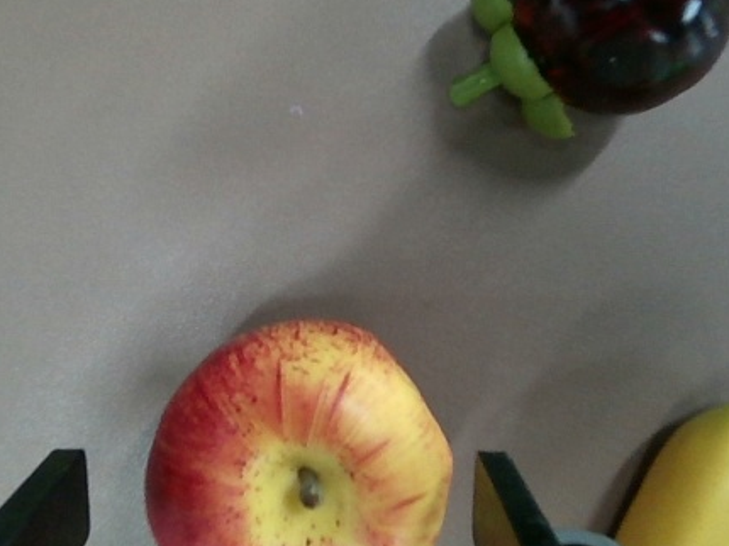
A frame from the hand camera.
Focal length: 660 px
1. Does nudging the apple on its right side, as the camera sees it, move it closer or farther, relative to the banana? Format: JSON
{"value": "farther"}
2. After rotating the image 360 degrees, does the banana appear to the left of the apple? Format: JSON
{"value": "no"}
